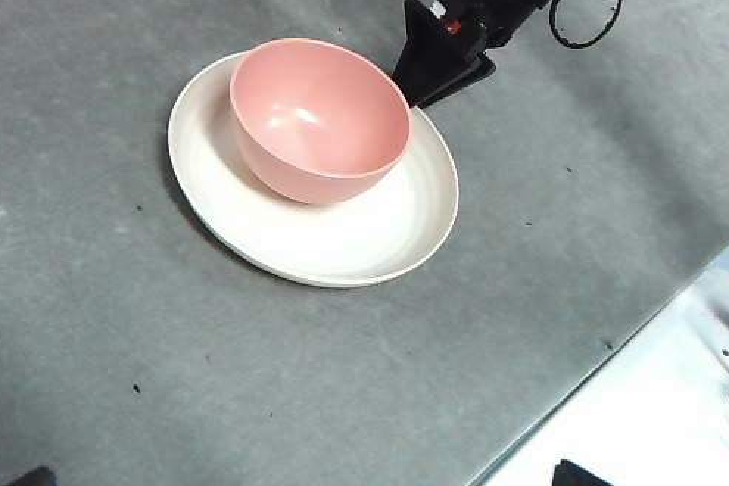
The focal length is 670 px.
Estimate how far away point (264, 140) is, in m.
0.466
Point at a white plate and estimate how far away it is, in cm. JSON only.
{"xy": [370, 239], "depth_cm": 45.0}
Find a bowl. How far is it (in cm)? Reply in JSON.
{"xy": [320, 115], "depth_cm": 48.2}
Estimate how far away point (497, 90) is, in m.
0.575
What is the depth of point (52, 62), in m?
0.458
